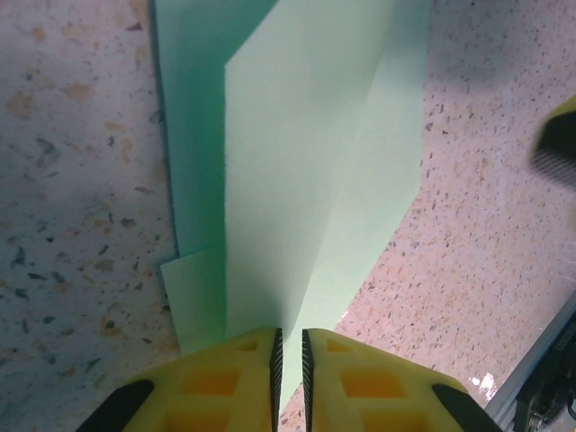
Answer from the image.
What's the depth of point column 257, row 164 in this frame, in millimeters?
Approximately 80 mm.
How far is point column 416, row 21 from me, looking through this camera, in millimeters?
Point column 416, row 21 sits about 114 mm away.
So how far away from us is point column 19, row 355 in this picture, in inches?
Roughly 2.7 in.
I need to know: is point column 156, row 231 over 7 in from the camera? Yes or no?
no
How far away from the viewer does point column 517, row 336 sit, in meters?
About 0.270 m.
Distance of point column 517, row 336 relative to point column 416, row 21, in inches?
Around 10.3 in, point to point.
